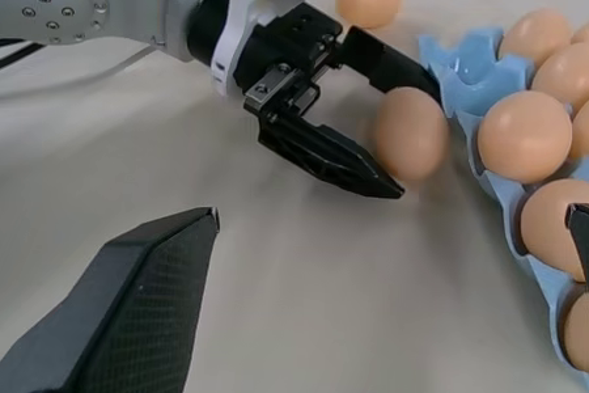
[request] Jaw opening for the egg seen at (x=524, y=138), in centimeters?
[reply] In reality, the egg seen at (x=524, y=138) is 4.1 cm wide.
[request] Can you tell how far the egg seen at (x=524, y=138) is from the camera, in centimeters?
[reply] Looking through the camera, the egg seen at (x=524, y=138) is about 22.0 cm away.
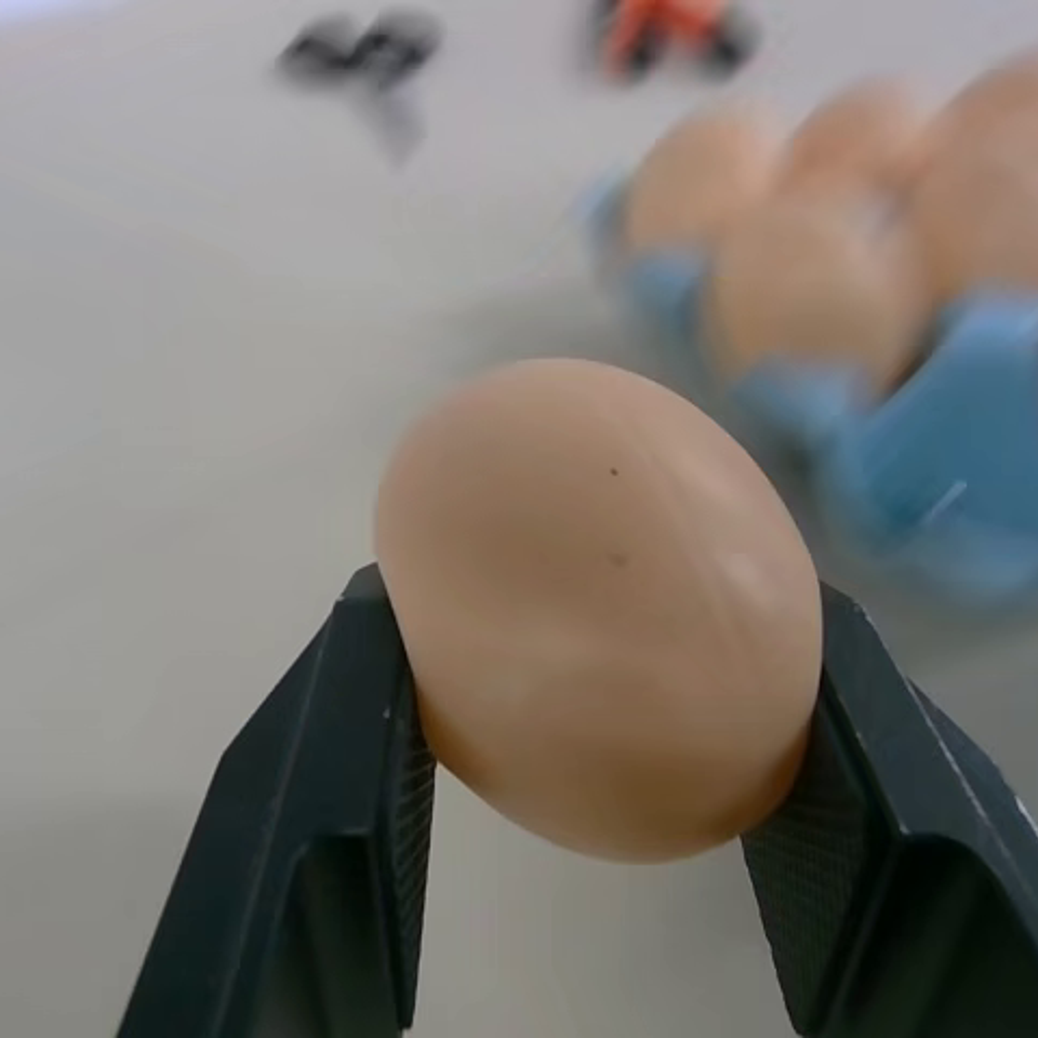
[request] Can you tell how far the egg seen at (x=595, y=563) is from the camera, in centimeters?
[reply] Looking through the camera, the egg seen at (x=595, y=563) is about 6.7 cm away.
